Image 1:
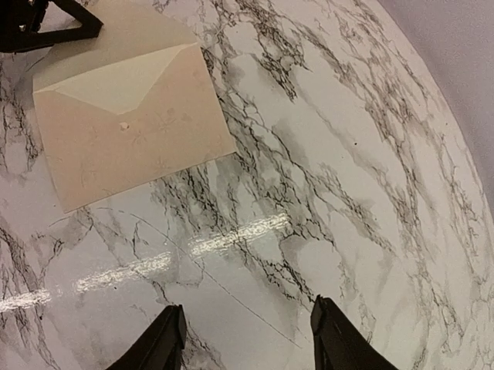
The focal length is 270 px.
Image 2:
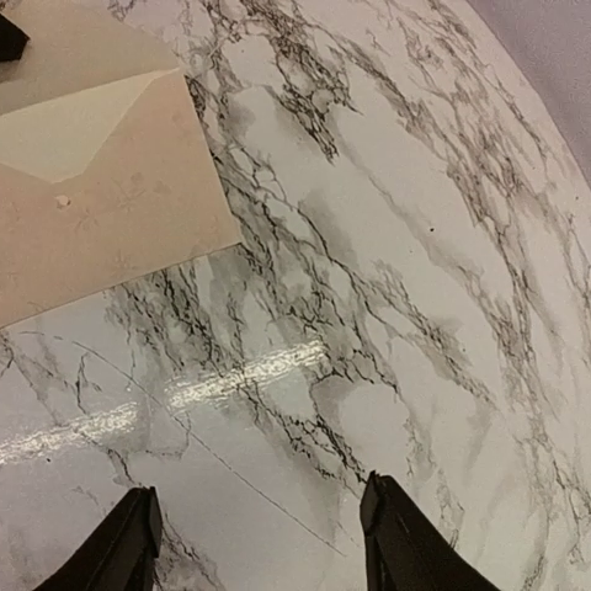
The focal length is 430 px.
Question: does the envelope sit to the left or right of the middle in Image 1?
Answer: Left.

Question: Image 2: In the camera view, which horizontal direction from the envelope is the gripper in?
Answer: Right.

